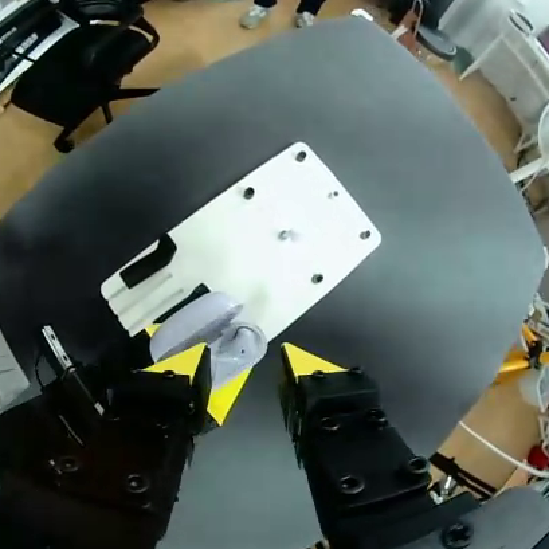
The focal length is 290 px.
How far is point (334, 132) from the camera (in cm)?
35.3
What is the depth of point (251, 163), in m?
0.332
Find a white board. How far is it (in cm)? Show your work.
Position in the image: (274, 248)
Endpoints: (200, 210), (286, 326)
Apparent span = √((286 − 200)² + (326 − 210)²) = 144 px
Real span ≈ 15.8 cm
Depth = focal length × real span / apparent span = 290 × 15.8 / 144 = 31.8 cm
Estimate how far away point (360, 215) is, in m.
0.327
